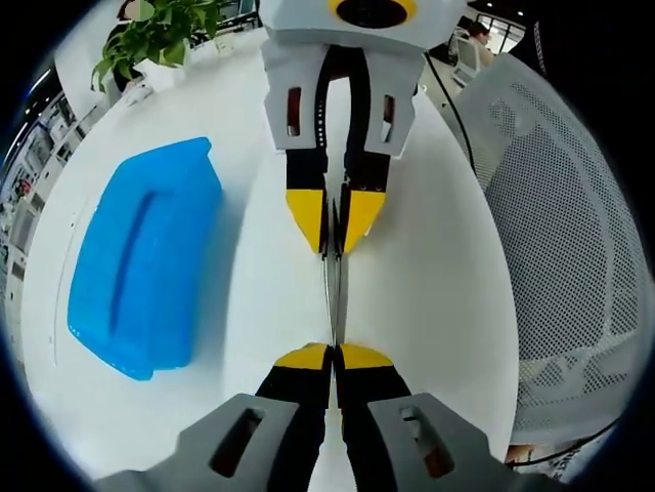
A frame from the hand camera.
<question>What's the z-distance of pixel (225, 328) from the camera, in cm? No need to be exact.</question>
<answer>12</answer>
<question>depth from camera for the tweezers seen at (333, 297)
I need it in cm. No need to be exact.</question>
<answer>14</answer>
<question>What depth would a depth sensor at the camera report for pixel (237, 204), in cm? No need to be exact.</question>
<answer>17</answer>
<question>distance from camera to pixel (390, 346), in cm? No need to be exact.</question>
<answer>12</answer>
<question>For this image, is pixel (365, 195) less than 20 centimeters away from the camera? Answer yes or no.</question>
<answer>yes</answer>
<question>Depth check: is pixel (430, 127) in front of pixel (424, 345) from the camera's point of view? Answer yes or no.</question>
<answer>no</answer>
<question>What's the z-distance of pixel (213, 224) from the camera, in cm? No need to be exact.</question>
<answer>16</answer>
